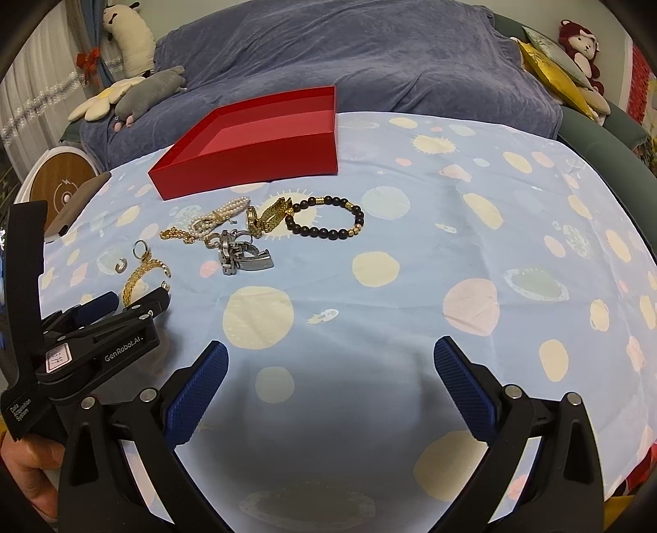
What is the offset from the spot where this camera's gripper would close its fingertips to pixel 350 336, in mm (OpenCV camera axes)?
(12, 7, 23)

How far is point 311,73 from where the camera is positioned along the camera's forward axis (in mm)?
690

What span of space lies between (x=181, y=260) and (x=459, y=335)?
23.6 centimetres

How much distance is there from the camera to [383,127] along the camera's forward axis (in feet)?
1.120

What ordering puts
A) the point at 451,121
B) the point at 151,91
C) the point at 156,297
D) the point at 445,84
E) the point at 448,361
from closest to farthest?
the point at 448,361, the point at 156,297, the point at 451,121, the point at 445,84, the point at 151,91

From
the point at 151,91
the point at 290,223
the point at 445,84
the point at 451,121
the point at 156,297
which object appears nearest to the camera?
the point at 156,297

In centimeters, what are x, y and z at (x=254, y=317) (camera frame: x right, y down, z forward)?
(-5.1, 3.5, 16.6)

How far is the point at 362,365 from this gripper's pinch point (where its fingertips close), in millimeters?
31

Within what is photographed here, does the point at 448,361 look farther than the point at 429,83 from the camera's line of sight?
No

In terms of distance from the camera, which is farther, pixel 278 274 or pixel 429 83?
pixel 429 83

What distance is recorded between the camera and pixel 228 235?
0.198 meters

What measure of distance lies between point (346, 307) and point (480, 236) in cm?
13.4

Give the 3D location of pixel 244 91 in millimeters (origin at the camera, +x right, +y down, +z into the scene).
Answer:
(-297, -621, 702)

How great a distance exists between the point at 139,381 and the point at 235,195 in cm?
20.9

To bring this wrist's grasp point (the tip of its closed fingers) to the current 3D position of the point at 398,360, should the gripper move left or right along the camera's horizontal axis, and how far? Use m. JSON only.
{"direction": "right", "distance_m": 0.040}

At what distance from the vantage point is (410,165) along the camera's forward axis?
266 millimetres

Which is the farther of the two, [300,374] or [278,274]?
[278,274]

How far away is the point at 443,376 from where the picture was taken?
0.100 metres

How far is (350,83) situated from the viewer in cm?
66.4

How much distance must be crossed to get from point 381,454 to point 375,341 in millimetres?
70

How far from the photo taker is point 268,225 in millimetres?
213

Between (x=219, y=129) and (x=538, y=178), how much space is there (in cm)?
55.7

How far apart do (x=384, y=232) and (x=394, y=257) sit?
2.8cm

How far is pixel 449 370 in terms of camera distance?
0.310 ft

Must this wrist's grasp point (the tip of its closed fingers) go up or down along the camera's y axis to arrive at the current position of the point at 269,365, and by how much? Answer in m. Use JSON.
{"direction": "down", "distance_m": 0.024}

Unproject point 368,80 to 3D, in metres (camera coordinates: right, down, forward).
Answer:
(0.130, -0.611, 0.657)

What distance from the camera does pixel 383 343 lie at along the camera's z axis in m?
0.147
